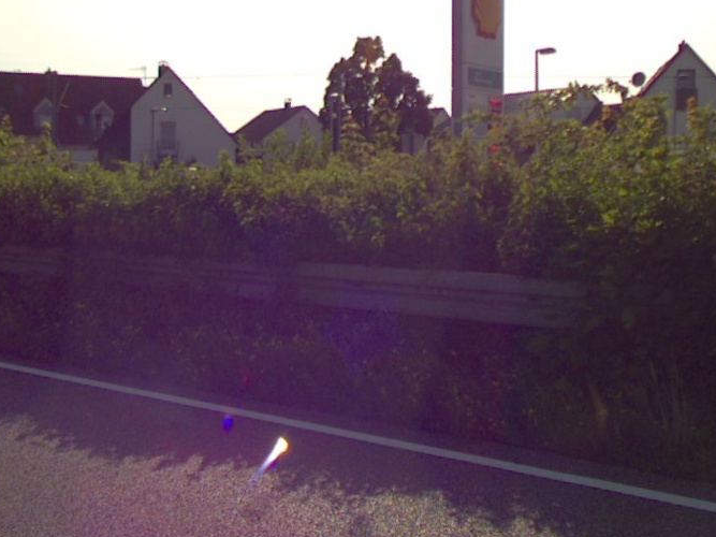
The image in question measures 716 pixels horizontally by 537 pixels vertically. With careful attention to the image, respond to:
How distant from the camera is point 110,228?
8.64 meters

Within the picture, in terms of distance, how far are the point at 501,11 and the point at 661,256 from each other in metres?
23.2

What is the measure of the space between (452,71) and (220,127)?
41044 millimetres

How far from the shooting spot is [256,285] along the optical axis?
7808 mm

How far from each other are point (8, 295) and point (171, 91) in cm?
6688

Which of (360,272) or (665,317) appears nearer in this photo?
(665,317)

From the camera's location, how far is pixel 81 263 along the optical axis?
348 inches

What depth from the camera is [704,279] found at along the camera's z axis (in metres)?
5.88

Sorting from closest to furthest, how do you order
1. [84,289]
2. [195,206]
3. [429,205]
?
[429,205]
[195,206]
[84,289]

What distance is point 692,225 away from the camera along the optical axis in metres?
6.06

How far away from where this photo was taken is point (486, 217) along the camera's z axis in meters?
7.07

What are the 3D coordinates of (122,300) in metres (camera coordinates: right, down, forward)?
(-1.88, 0.25, 8.51)

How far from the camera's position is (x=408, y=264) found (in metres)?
7.03

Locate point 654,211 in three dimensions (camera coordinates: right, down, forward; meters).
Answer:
(1.58, -0.31, 5.89)

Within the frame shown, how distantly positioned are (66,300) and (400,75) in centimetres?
4602

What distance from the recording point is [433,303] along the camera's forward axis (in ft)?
22.5

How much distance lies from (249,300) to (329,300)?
85 cm

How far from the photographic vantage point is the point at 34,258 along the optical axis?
9512mm

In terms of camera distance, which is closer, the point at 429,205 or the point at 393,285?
the point at 393,285

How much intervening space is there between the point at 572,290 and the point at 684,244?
68 cm

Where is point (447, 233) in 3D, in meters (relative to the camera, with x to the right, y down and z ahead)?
(0.57, -0.23, 7.08)

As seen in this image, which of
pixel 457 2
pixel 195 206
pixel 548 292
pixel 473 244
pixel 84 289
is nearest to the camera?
pixel 548 292

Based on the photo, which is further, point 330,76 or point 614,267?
point 330,76
